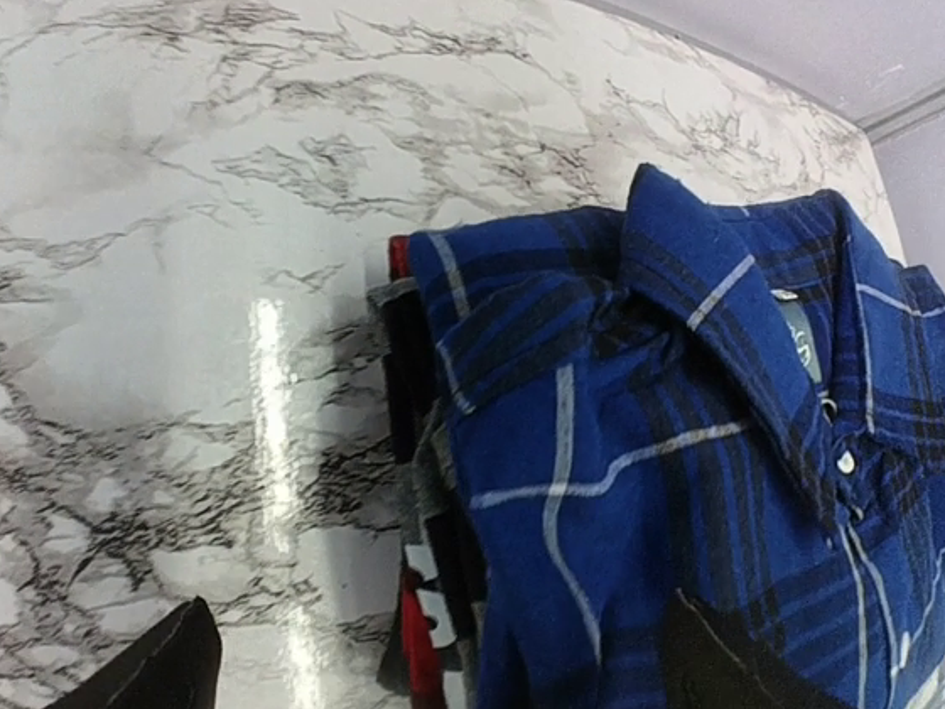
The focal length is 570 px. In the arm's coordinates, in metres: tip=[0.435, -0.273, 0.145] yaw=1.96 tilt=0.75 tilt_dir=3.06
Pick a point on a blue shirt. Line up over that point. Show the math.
Blue shirt: at (650, 444)
Where the gripper would land: (309, 546)
Error right in the picture ≈ 0.061 m
Error up in the picture ≈ 0.035 m
Picture right, in the arm's axes = (cos(yaw), sin(yaw)) = (cos(1.96), sin(1.96)) = (-0.379, 0.925)
Picture up, in the arm's axes = (-sin(yaw), cos(yaw)) = (-0.925, -0.379)
Move = error right × picture right + error up × picture up = 0.061 × (-0.379, 0.925) + 0.035 × (-0.925, -0.379) = (-0.055, 0.043) m
New position = tip + move = (0.435, -0.273) + (-0.055, 0.043) = (0.380, -0.230) m
Distance to move = √((-0.055)² + 0.043²) = 0.070 m
Lined up before the move (within 0.02 m)? 0.070 ≥ 0.02, so no
